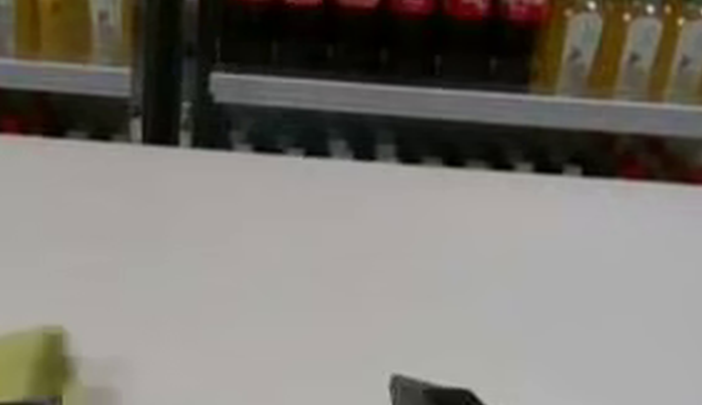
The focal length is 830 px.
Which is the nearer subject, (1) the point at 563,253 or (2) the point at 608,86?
(1) the point at 563,253

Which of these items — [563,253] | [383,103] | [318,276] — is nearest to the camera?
[318,276]

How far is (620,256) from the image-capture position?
22.05 inches

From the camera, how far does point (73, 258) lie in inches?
17.92

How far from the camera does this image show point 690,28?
3.727 ft

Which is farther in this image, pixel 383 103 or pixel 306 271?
pixel 383 103

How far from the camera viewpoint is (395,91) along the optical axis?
1.111 metres

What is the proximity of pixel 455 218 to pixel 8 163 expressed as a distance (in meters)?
0.313

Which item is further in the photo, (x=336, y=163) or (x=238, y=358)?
(x=336, y=163)

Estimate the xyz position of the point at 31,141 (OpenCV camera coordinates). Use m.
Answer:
(-0.240, -0.046, 0.593)

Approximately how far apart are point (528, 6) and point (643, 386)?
2.523 feet

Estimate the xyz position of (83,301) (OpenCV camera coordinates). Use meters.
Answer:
(-0.140, 0.052, 0.417)

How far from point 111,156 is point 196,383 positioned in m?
0.273

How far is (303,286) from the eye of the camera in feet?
1.522

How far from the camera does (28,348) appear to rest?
36.8cm

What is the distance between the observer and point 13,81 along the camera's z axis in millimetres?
1082

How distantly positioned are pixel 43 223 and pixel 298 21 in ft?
2.214

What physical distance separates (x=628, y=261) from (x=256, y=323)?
0.257m

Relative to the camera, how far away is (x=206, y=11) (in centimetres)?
106.8

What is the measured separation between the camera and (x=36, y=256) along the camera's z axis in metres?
0.452

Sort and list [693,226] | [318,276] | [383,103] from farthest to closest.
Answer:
[383,103] → [693,226] → [318,276]

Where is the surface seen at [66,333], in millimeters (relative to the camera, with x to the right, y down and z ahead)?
(-140, 64, 389)

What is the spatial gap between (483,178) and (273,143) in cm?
73.8
